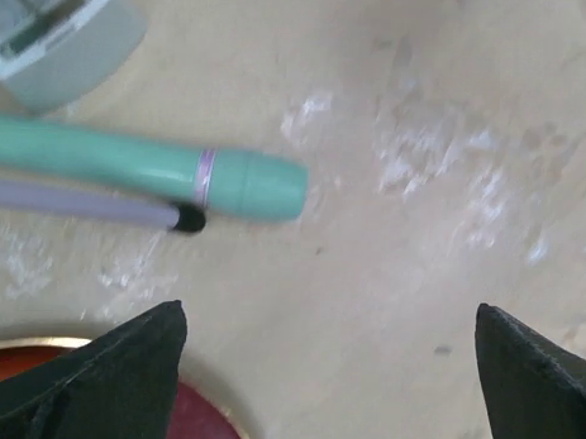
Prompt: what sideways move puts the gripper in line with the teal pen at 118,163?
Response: Looks like 0.138 m left.

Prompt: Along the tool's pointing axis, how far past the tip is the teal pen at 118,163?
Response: Approx. 0.167 m.

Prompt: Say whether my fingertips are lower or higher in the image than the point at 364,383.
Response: The fingertips are higher in the image.

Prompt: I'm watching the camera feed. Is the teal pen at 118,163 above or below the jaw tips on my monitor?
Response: The teal pen at 118,163 appears above the jaw tips in the image.

